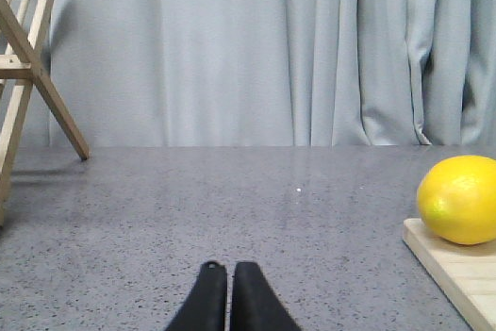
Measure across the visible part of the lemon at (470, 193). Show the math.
Actual size ≈ 6.5 cm
Endpoints: (470, 156), (470, 244)
Apparent size = 244 - 156 = 88 px
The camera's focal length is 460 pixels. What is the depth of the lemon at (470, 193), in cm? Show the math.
Depth = focal length · actual size / apparent size = 460 · 6.5 / 88 = 34.0 cm
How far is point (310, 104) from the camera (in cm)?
70.2
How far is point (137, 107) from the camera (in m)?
0.70
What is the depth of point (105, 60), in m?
0.68
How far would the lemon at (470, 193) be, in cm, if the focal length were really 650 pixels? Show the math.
Depth = focal length · actual size / apparent size = 650 · 6.5 / 88 = 48.0 cm
